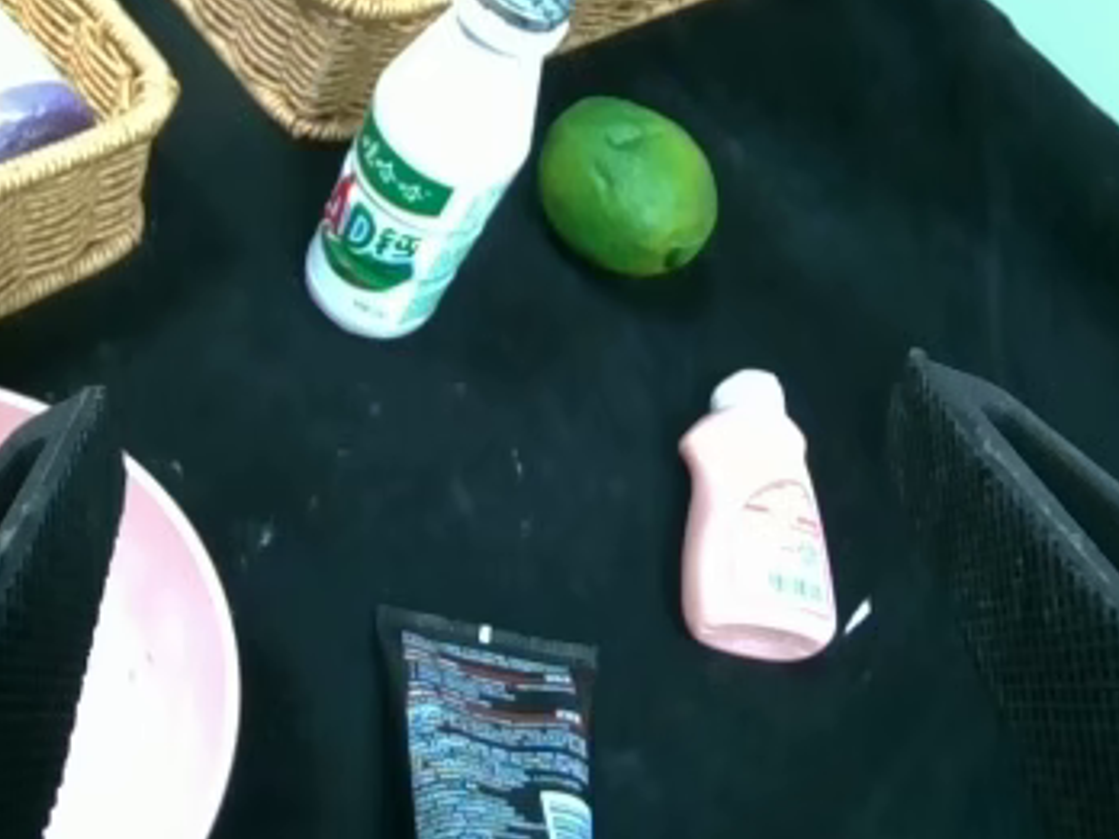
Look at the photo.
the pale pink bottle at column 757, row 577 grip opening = 4.8 centimetres
